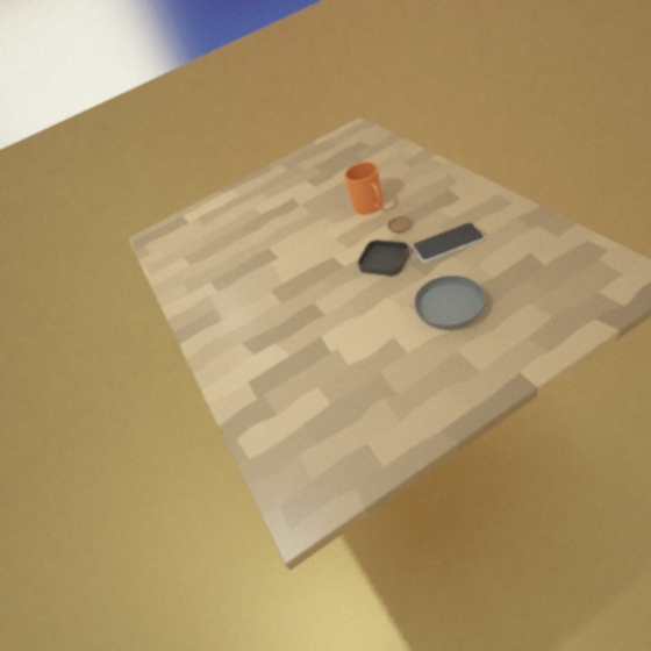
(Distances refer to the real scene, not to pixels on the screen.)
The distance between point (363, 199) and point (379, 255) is 18 centimetres.
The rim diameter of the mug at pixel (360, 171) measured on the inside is 8 centimetres.
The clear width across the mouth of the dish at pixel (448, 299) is 14 centimetres.
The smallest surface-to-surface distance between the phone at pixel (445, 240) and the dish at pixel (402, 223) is 6 centimetres.
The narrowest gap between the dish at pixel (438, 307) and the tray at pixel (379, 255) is 9 centimetres.
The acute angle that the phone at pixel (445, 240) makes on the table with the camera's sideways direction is 16°.
